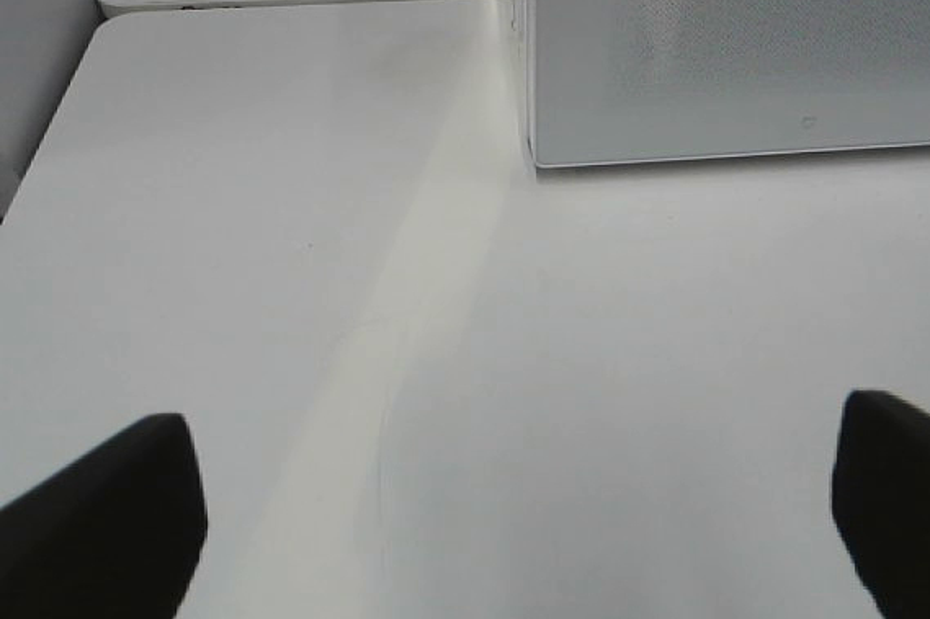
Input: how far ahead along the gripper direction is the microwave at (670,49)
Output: Around 38.9 centimetres to go.
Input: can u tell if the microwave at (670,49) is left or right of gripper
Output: Going by the photo, right.
